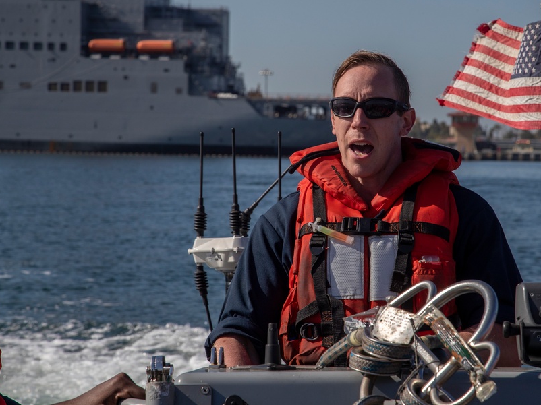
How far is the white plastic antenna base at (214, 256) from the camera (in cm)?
401.6
